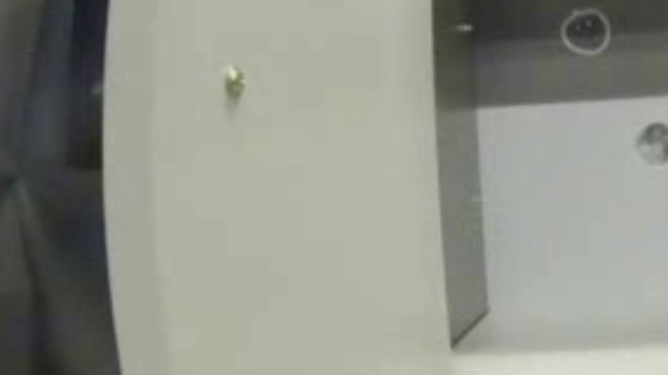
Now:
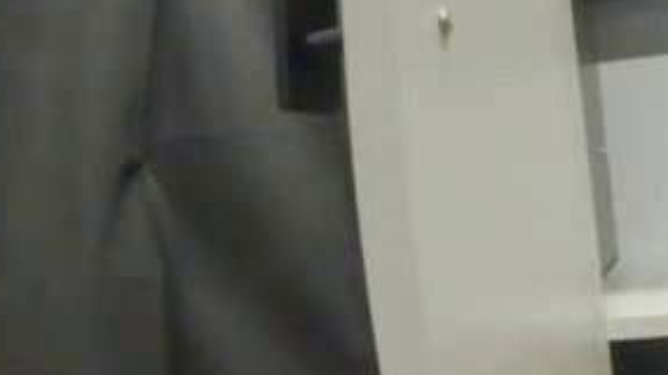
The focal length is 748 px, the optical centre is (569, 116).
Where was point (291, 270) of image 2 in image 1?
hidden
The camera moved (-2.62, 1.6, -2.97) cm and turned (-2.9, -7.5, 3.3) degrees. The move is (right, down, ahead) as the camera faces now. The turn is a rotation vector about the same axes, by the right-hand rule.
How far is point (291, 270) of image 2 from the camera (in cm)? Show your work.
Same point in image 1: hidden, so can't triangulate
Depth by eye ~ 84.4 cm
